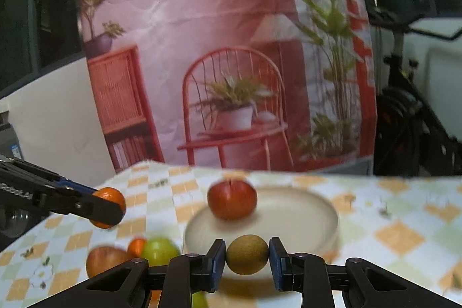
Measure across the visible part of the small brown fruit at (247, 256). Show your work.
True size ≈ 2.4 cm
Opposite edges: (247, 235), (247, 275)
Apparent size = 275 − 235 = 40 px
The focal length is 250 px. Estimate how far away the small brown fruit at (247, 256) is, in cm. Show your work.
Distance = focal length × true size ÷ apparent size = 250 × 2.4 ÷ 40 = 15.0 cm
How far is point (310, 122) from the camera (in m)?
1.071
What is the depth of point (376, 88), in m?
1.139
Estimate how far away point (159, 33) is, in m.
0.756
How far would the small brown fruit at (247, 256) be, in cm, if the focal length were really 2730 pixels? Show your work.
Distance = focal length × true size ÷ apparent size = 2730 × 2.4 ÷ 40 = 163.8 cm
